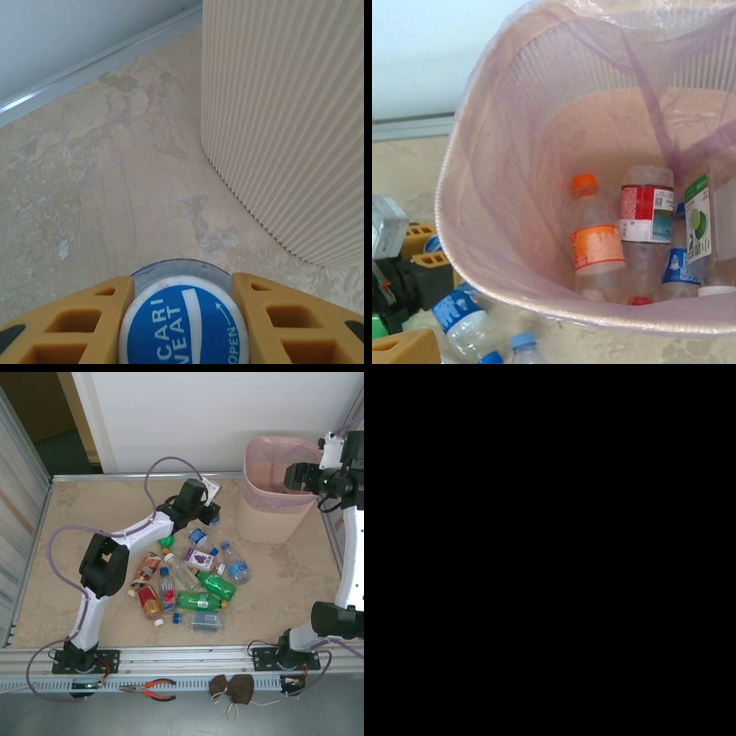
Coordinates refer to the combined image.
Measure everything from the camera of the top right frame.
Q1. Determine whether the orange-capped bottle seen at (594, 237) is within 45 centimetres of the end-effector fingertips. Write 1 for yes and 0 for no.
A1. 1

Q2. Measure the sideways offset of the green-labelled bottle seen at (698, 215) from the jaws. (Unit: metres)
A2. Roughly 0.120 metres right for the green-labelled bottle seen at (698, 215).

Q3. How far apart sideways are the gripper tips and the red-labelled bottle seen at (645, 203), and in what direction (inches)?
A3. Looks like 2.4 inches right.

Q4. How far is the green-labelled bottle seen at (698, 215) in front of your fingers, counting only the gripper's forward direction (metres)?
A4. Something like 0.289 metres.

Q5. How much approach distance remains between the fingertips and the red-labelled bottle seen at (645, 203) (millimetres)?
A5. Around 288 millimetres to go.

